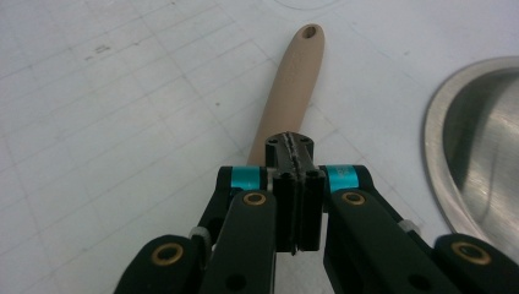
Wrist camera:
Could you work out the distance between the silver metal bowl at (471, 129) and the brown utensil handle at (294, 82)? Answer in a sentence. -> As the crow flies, the silver metal bowl at (471, 129) to the brown utensil handle at (294, 82) is 95 millimetres.
